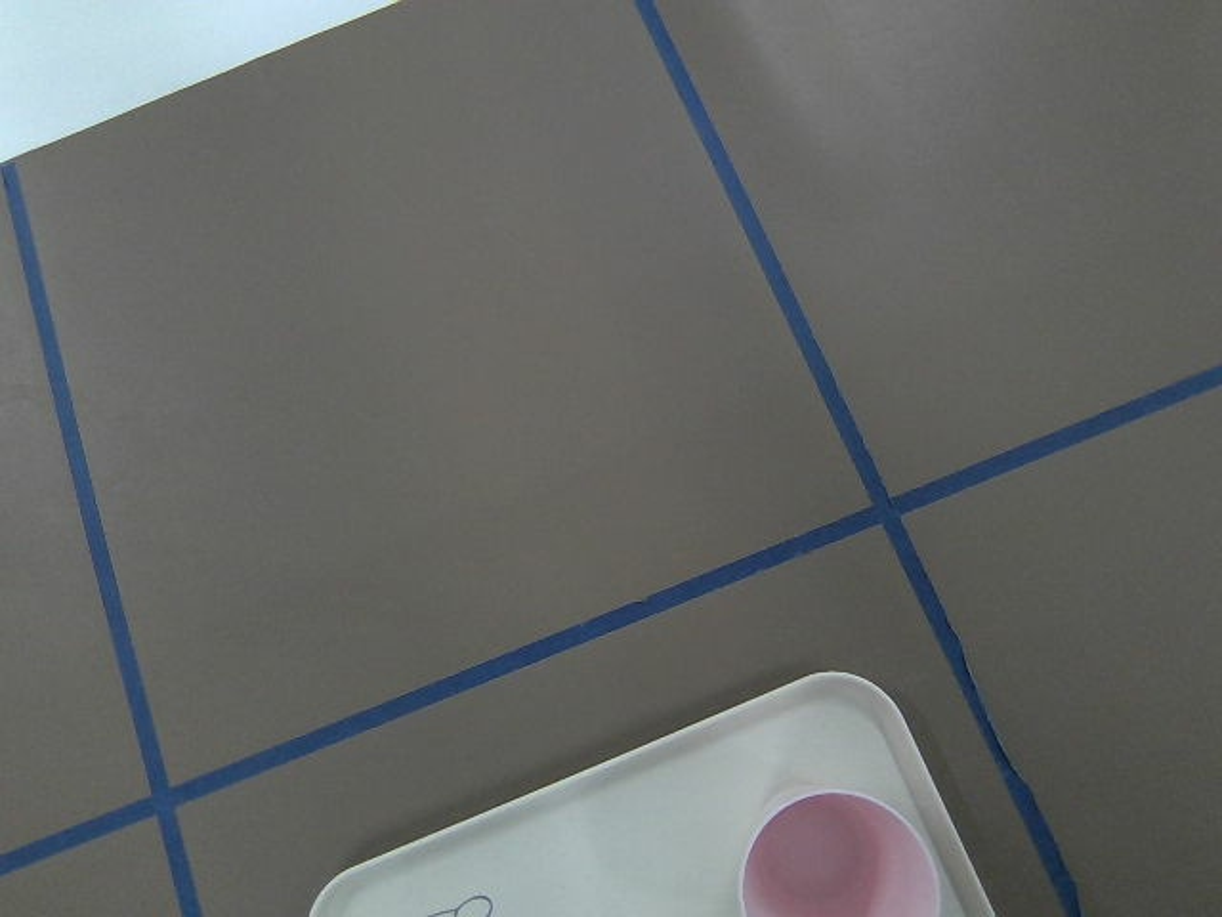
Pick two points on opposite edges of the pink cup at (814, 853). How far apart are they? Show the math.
Real span: about 8.5 cm
Endpoints: (749, 853), (928, 853)
Span in pixels = 928 - 749 = 179 px
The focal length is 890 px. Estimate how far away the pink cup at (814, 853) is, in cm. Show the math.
Distance = focal length * real span / span in pixels = 890 * 8.5 / 179 = 42.3 cm
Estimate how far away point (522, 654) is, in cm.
45.6
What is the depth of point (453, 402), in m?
0.489
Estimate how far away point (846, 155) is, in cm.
50.0
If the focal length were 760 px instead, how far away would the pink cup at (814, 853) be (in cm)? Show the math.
Distance = focal length * real span / span in pixels = 760 * 8.5 / 179 = 36.1 cm
